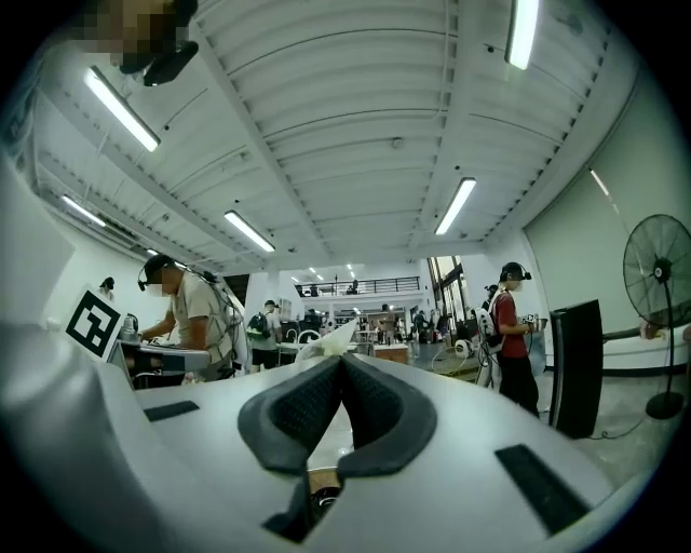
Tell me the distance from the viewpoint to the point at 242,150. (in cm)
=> about 135.0 centimeters
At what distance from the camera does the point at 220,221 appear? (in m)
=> about 2.470 meters
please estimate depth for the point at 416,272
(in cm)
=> about 504.3 centimeters
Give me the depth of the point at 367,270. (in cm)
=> about 524.2 centimeters
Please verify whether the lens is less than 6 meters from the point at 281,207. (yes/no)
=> yes
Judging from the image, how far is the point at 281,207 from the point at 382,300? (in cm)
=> about 393.8 centimeters
